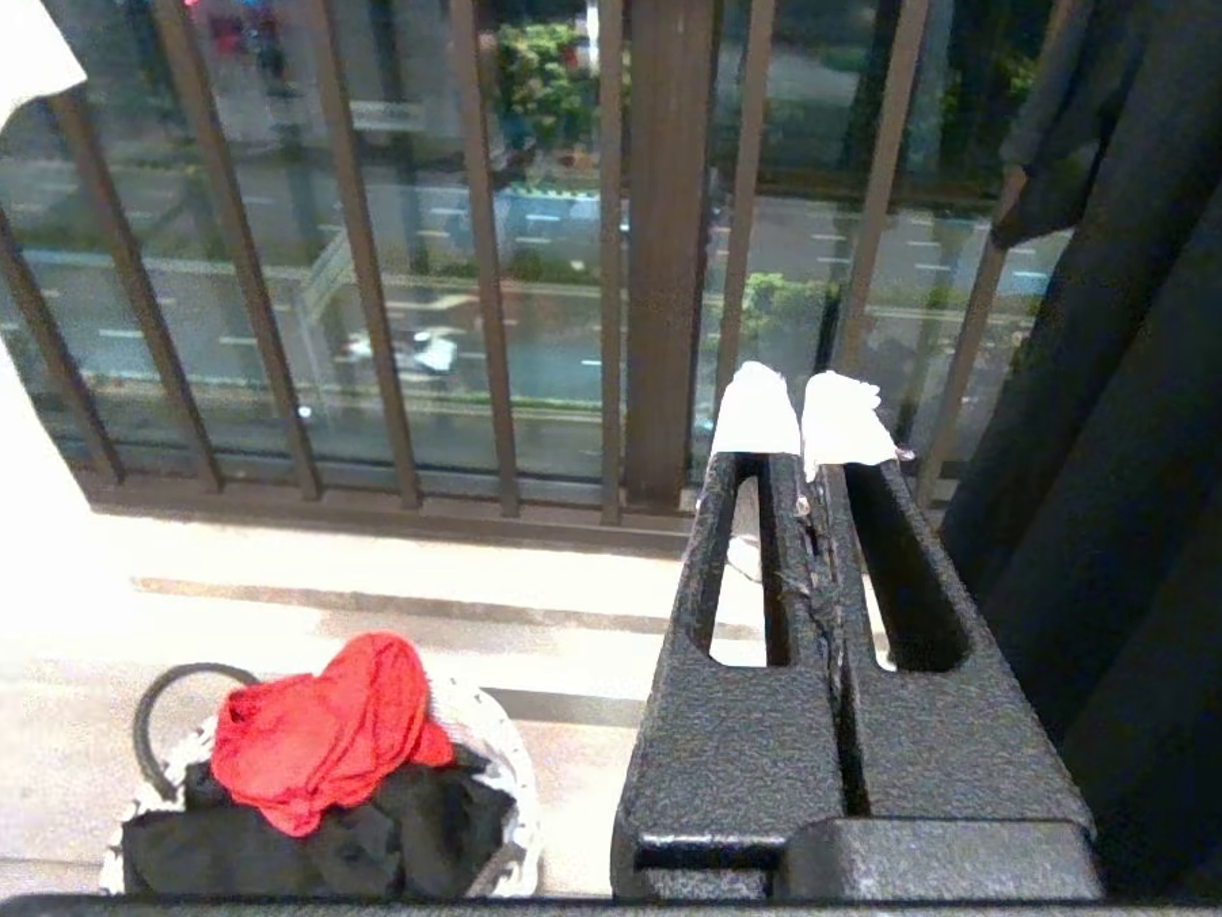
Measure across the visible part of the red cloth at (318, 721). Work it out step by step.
Physical span ≈ 14.0 cm
Opposite edges: (298, 675), (355, 804)
Apparent span = √((355 − 298)² + (804 − 675)²) = 141 px
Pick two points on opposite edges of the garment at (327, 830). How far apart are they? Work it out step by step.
Physical span ≈ 34.3 cm
Opposite edges: (122, 837), (505, 825)
Apparent span = √((505 − 122)² + (837 − 825)²) = 383 px
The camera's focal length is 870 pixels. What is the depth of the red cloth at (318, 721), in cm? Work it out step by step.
Depth = focal length × physical span ÷ apparent span = 870 × 14.0 ÷ 141 = 86.4 cm
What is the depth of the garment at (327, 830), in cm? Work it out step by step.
Depth = focal length × physical span ÷ apparent span = 870 × 34.3 ÷ 383 = 77.9 cm
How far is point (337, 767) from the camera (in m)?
0.828
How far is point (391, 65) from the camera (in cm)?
82.5
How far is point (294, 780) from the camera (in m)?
0.803
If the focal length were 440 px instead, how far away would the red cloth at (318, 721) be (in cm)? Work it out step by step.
Depth = focal length × physical span ÷ apparent span = 440 × 14.0 ÷ 141 = 43.7 cm
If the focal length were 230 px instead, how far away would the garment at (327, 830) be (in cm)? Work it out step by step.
Depth = focal length × physical span ÷ apparent span = 230 × 34.3 ÷ 383 = 20.6 cm
